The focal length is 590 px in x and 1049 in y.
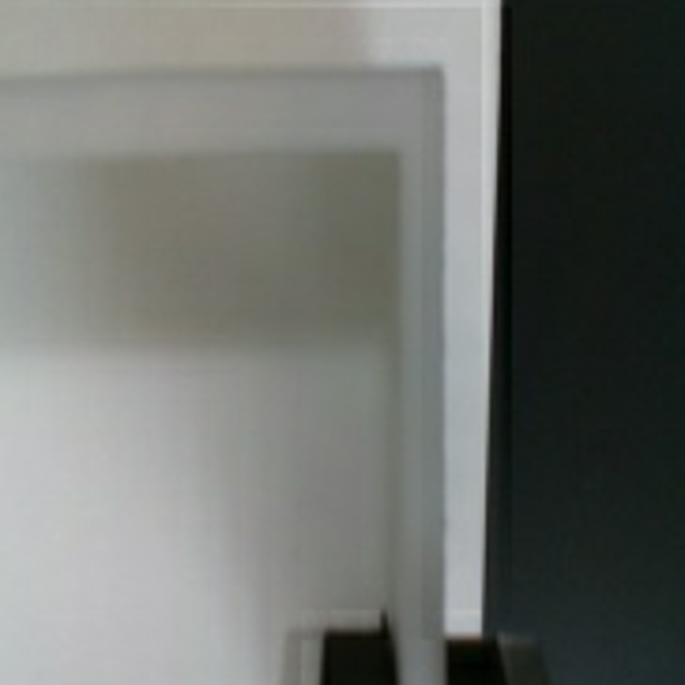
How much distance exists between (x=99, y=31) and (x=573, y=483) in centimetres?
14.6

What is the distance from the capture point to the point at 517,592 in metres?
0.181

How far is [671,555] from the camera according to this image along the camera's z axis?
0.178m

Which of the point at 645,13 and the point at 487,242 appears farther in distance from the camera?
the point at 645,13

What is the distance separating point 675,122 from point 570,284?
0.125 feet

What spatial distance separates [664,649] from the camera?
18.1 centimetres

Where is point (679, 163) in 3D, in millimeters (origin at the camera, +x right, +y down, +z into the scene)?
(96, -29, 167)

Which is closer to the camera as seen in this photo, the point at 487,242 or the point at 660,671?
the point at 487,242

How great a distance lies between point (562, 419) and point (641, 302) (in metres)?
0.029

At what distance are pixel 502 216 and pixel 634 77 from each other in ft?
0.139

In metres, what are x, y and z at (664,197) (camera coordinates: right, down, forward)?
(0.092, -0.023, 0.168)

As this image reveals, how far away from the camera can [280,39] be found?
141 millimetres

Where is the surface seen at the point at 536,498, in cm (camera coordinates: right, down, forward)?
(5.9, 2.7, 17.8)

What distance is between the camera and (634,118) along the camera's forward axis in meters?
0.167

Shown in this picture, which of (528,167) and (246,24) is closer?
(246,24)

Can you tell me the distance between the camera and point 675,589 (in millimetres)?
179

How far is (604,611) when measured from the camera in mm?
181

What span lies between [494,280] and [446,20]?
4.9cm

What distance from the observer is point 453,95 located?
141mm

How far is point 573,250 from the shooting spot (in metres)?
0.171

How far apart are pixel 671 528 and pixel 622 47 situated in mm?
82
